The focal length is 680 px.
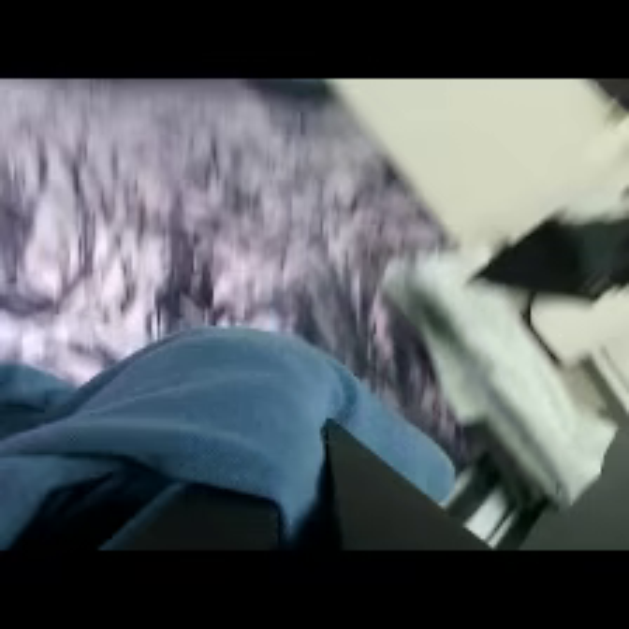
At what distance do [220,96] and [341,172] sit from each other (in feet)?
0.64

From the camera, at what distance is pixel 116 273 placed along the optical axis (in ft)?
1.97

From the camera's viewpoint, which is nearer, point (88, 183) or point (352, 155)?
point (88, 183)

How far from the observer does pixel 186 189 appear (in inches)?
28.51

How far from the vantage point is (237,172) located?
785mm

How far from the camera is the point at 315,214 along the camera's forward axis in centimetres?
83.9

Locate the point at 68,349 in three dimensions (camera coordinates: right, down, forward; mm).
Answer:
(-175, 19, 525)

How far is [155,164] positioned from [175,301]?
17.7 centimetres

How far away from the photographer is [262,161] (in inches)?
32.61

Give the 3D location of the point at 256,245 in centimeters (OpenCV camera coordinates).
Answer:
(-4.1, -8.7, 73.5)

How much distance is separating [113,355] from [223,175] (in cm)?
30.0

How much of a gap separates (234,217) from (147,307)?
7.25 inches

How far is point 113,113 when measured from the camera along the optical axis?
702 mm

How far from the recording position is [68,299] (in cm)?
55.3

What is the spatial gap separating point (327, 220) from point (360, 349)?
0.615 ft

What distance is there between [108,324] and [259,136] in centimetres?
39.4

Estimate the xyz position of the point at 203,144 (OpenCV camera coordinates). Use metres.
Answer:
(-0.104, -0.207, 0.772)

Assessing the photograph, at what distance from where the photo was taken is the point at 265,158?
83.4cm

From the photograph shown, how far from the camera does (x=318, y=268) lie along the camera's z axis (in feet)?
2.59

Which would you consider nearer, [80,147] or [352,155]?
[80,147]
